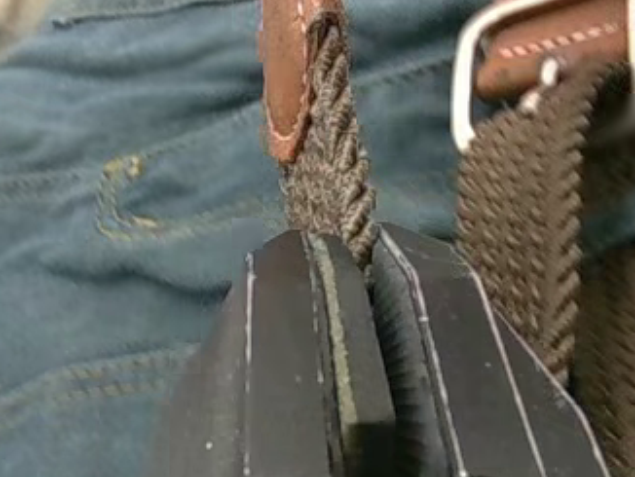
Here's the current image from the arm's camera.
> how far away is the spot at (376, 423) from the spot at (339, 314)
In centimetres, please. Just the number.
1.3
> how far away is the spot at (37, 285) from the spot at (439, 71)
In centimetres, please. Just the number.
14.7
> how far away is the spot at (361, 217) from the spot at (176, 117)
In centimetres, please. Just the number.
19.3
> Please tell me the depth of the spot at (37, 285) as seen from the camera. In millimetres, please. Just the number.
253
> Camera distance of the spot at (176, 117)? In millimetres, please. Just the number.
270
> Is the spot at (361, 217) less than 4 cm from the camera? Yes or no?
No
